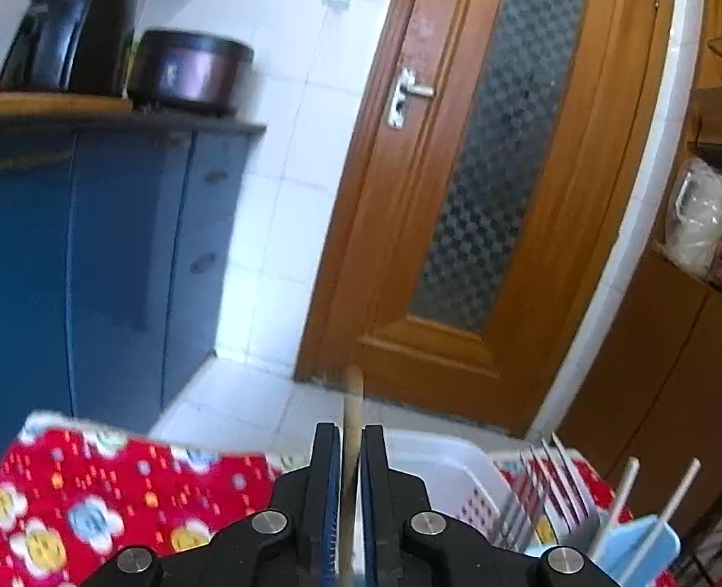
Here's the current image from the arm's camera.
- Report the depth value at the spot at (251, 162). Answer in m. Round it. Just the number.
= 1.25
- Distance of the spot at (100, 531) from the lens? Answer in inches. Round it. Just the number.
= 9
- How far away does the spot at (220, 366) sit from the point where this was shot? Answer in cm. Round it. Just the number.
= 141
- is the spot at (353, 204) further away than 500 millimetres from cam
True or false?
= true
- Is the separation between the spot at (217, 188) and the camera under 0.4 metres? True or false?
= false
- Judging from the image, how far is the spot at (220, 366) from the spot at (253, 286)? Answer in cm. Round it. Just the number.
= 30
